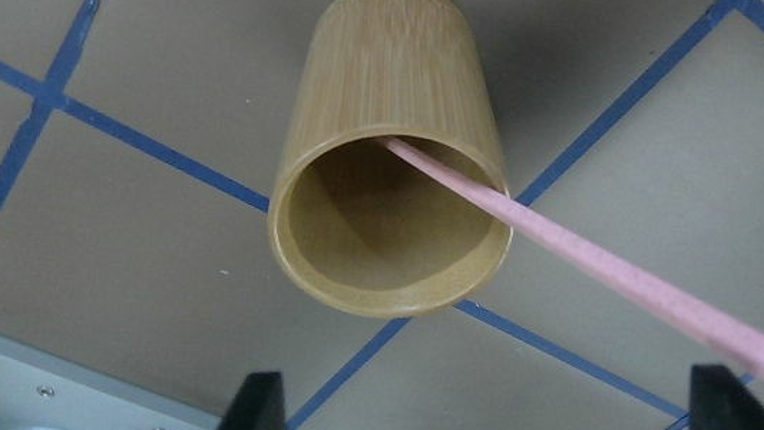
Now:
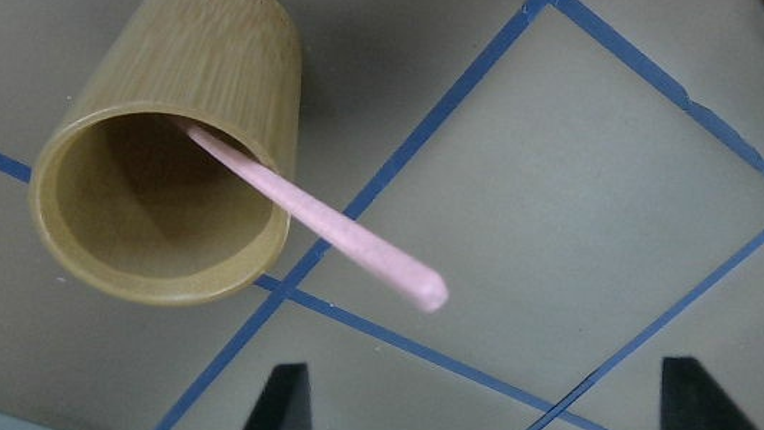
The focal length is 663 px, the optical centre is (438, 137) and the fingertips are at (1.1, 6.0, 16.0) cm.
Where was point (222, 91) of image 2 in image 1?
[454, 110]
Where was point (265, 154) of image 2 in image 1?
[500, 175]
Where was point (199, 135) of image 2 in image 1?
[404, 149]
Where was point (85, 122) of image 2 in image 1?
[330, 144]
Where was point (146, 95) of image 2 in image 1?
[391, 117]
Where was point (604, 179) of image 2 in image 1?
out of view
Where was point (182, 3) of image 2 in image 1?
[382, 15]
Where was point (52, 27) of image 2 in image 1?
[237, 37]
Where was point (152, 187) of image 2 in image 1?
[347, 194]
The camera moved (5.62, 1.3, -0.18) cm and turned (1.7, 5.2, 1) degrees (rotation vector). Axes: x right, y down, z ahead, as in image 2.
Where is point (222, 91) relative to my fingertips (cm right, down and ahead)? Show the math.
Same point in image 1: (454, 110)
Lens distortion: small
Corrected for the turn = (454, 110) rotated by (-1.7, -5.2, -1) degrees = (393, 130)
Shift in x = 393 − 222 = 171 px
Pixels from centre = 393 − 438 = -45 px
Depth = (focal length × move right − pixels from centre × move ahead) ÷ shift = (663 × 5.62 − (-45) × (-0.18)) ÷ 171 = (3726.06 − 8.1) ÷ 171 = 3717.96 ÷ 171 = 21.7 cm
Right of the camera = (x − centre x) × depth ÷ focal length = (222 − 438) × 21.7 ÷ 663 = -7.1 cm
Down from the camera = (y − centre y) × depth ÷ focal length = (91 − 137) × 21.7 ÷ 663 = -1.5 cm
Offset = (right, down, depth) − fingertips = (-7.1, -1.5, 21.7) − (1.1, 6.0, 16.0) = (-8.2, -7.5, 5.7) cm
Between the fingers? no
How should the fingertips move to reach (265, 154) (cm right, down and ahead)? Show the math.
Same point in image 1: (500, 175)
Lens distortion: small
Corrected for the turn = (500, 175) rotated by (-1.7, -5.2, -1) degrees = (441, 194)
Shift in x = 441 − 265 = 176 px
Pixels from centre = 441 − 438 = 3 px
Depth = (focal length × move right − pixels from centre × move ahead) ÷ shift = (663 × 5.62 − 3 × (-0.18)) ÷ 176 = (3726.06 − (-0.54)) ÷ 176 = 3726.6 ÷ 176 = 21.2 cm
Right of the camera = (x − centre x) × depth ÷ focal length = (265 − 438) × 21.2 ÷ 663 = -5.5 cm
Down from the camera = (y − centre y) × depth ÷ focal length = (154 − 137) × 21.2 ÷ 663 = 0.5 cm
Offset = (right, down, depth) − fingertips = (-5.5, 0.5, 21.2) − (1.1, 6.0, 16.0) = (-6.6, -5.5, 5.2) cm
Between the fingers? no
